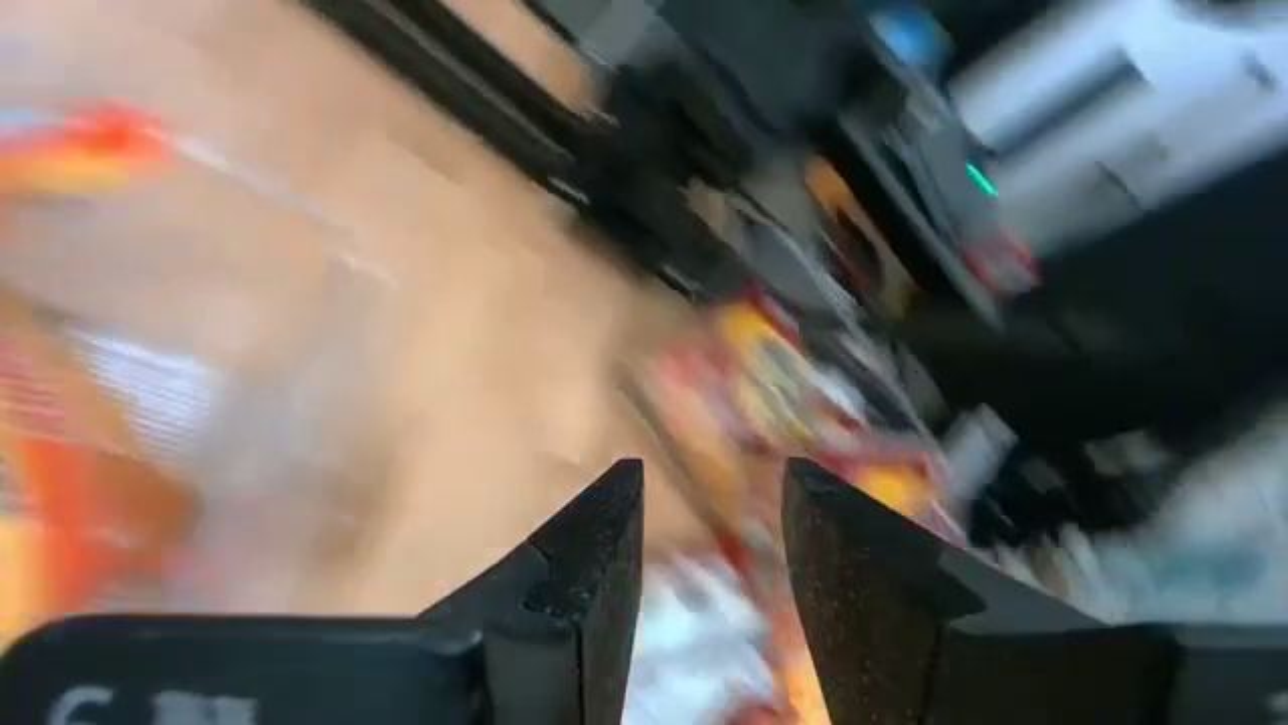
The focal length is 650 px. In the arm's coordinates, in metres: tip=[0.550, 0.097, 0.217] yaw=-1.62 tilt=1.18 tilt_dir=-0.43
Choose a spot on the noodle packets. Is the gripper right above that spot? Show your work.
Noodle packets: at (808, 411)
Spot straight below the gripper: (288, 700)
Error right in the picture: about 0.231 m
Error up in the picture: about 0.191 m
Picture right, in the arm's axes = (cos(yaw), sin(yaw)) = (cos(-1.62), sin(-1.62)) = (-0.049, -0.999)
Picture up, in the arm's axes = (-sin(yaw), cos(yaw)) = (0.999, -0.049)
Move = error right * picture right + error up * picture up = 0.231 * (-0.049, -0.999) + 0.191 * (0.999, -0.049) = (0.179, -0.240) m
New position = tip + move = (0.550, 0.097) + (0.179, -0.240) = (0.729, -0.143) m
Distance to move = sqrt(0.179^2 + (-0.240)^2) = 0.299 m
Lined up (within 0.02 m)? 0.299 >= 0.02, so no
